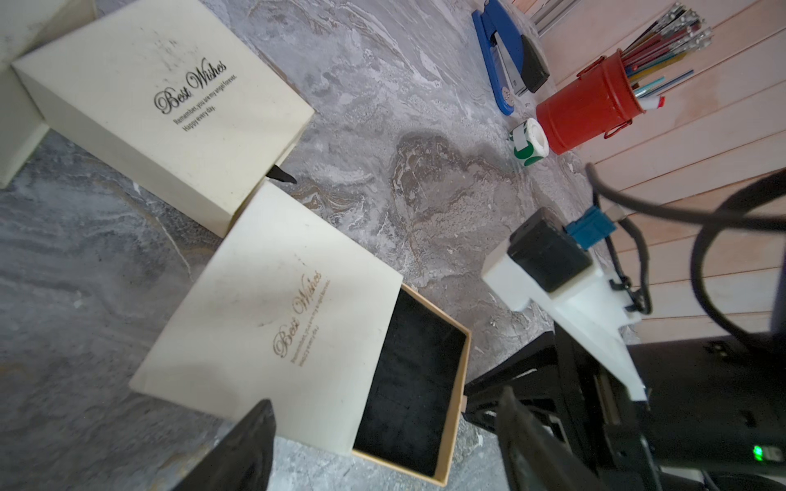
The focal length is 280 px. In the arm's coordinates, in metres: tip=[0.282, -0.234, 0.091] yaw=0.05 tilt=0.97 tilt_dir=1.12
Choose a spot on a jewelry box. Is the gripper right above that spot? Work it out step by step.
Jewelry box: pixel (264, 306)
Where the gripper would land: (335, 394)
Error right in the image ≈ -0.036 m
Error up in the image ≈ 0.035 m
Image right, in the arm's axes = (cos(yaw), sin(yaw)) = (cos(0.05), sin(0.05)) = (0.999, 0.050)
Image up, in the arm's axes = (-sin(yaw), cos(yaw)) = (-0.050, 0.999)
Move = error right × image right + error up × image up = -0.036 × (0.999, 0.050) + 0.035 × (-0.050, 0.999) = (-0.038, 0.033) m
Goal = tip + move = (0.282, -0.234) + (-0.038, 0.033) = (0.244, -0.201) m
Length of the move = √((-0.038)² + 0.033²) = 0.050 m
Lined up (within 0.02 m)? 0.050 ≥ 0.02, so no
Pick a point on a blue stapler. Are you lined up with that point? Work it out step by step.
Blue stapler: pixel (506, 64)
Where the gripper would land: (335, 394)
Error right in the image ≈ 0.227 m
Error up in the image ≈ 0.362 m
Image right, in the arm's axes = (cos(yaw), sin(yaw)) = (cos(0.05), sin(0.05)) = (0.999, 0.050)
Image up, in the arm's axes = (-sin(yaw), cos(yaw)) = (-0.050, 0.999)
Move = error right × image right + error up × image up = 0.227 × (0.999, 0.050) + 0.362 × (-0.050, 0.999) = (0.209, 0.373) m
Goal = tip + move = (0.282, -0.234) + (0.209, 0.373) = (0.491, 0.139) m
Length of the move = √(0.209² + 0.373²) = 0.428 m
Lined up (within 0.02 m)? 0.428 ≥ 0.02, so no
